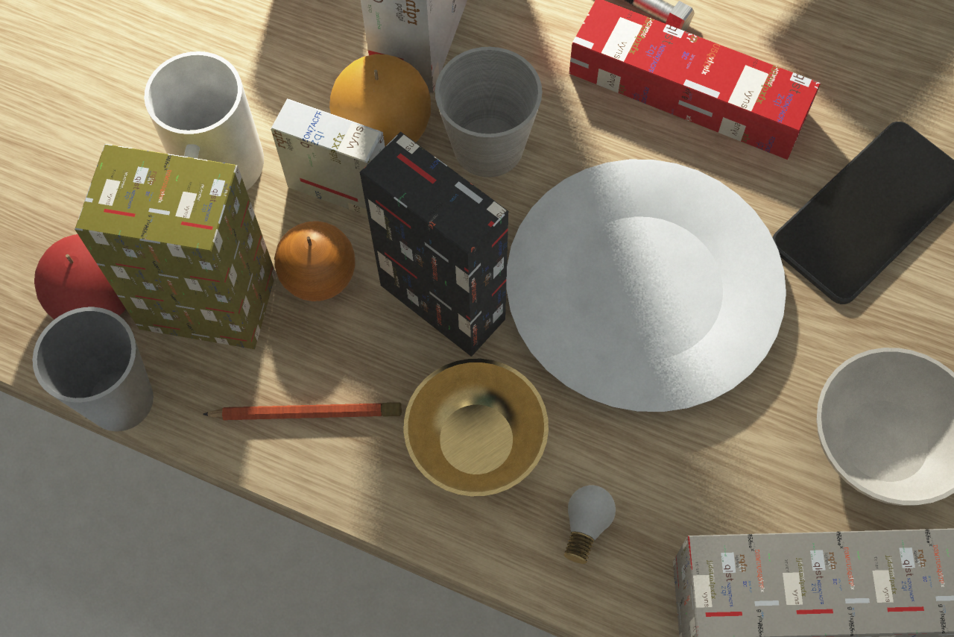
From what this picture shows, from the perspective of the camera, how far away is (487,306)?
892mm

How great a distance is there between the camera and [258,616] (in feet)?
5.182

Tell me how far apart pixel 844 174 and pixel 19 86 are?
66.9 centimetres

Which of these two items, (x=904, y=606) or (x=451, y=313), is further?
(x=451, y=313)

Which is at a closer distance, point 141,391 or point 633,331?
point 141,391

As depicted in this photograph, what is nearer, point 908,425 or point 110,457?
point 908,425

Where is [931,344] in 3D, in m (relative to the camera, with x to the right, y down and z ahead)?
(0.338, 0.020, 0.941)

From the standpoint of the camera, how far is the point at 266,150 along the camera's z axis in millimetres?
1013

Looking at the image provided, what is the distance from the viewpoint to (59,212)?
99.2cm

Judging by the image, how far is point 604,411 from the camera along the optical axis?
0.923 meters

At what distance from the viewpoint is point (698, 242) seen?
3.191 feet

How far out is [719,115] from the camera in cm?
99.4

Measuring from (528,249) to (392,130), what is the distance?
0.137 metres

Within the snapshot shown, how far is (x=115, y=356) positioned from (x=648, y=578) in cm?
41.0

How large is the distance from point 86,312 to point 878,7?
2.252 feet

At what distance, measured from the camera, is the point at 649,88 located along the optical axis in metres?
1.006

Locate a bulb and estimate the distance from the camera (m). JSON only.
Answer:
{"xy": [587, 520], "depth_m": 0.861}

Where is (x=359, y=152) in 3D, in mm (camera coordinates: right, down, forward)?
(-84, -119, 911)

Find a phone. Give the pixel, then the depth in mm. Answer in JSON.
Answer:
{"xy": [868, 212], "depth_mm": 977}
